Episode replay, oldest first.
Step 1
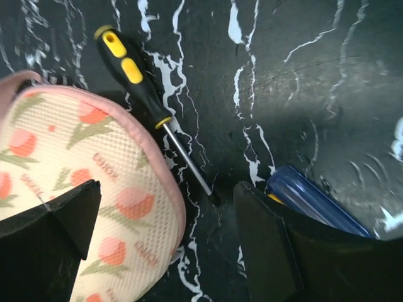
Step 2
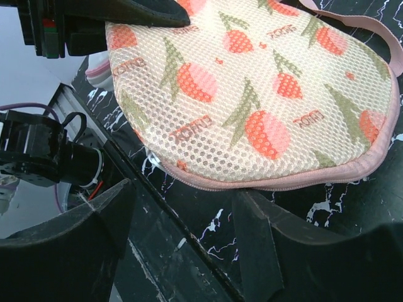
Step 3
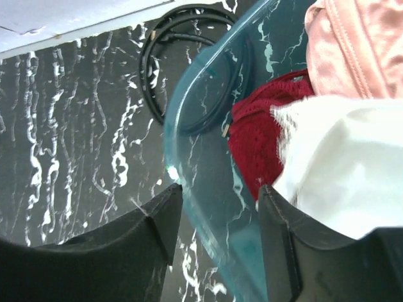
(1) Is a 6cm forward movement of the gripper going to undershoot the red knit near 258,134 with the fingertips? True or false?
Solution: True
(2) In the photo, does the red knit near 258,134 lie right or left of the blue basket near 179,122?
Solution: Right
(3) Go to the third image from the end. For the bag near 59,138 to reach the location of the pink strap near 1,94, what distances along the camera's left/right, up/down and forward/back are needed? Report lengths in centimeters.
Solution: 9.8cm left, 5.1cm up and 8.4cm forward
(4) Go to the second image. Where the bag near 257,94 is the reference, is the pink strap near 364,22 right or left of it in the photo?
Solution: Right
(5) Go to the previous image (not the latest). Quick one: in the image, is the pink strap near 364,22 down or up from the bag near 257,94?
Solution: Up
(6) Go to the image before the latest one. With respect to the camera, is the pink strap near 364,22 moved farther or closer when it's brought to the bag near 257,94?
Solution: Closer
